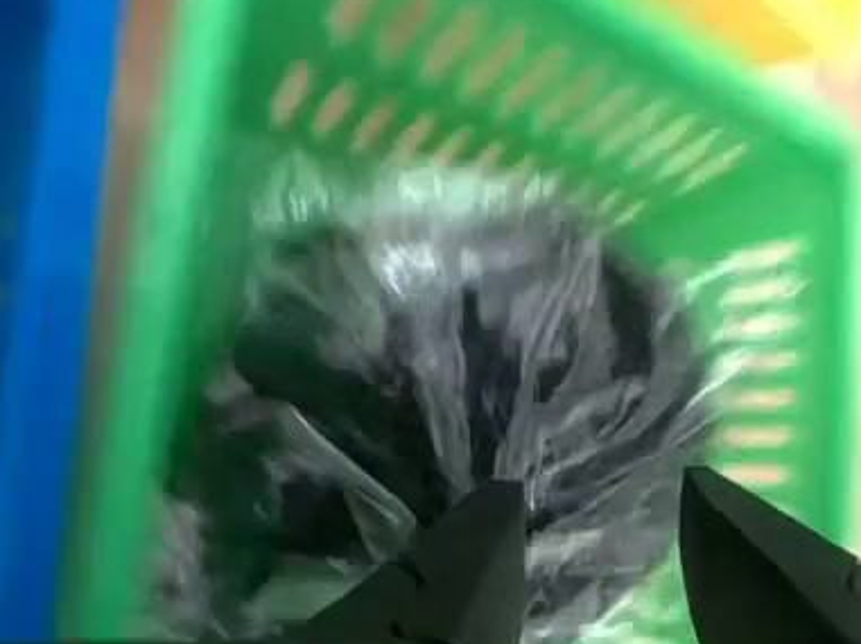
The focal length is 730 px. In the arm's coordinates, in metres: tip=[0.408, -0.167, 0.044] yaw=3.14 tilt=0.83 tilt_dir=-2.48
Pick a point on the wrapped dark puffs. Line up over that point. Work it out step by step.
Wrapped dark puffs: at (410, 380)
Going straight down, the gripper lands at: (437, 484)
Offset right in the picture ≈ -0.026 m
Offset up in the picture ≈ 0.016 m
Picture right, in the arm's axes = (cos(yaw), sin(yaw)) = (cos(3.14), sin(3.14)) = (-1.000, 0.002)
Picture up, in the arm's axes = (-sin(yaw), cos(yaw)) = (-0.002, -1.000)
Move = offset right · picture right + offset up · picture up = -0.026 · (-1.000, 0.002) + 0.016 · (-0.002, -1.000) = (0.026, -0.016) m
New position = tip + move = (0.408, -0.167) + (0.026, -0.016) = (0.434, -0.183) m
Length of the move = √(0.026² + (-0.016)²) = 0.031 m
Lined up before the move (within 0.02 m)? 0.031 ≥ 0.02, so no
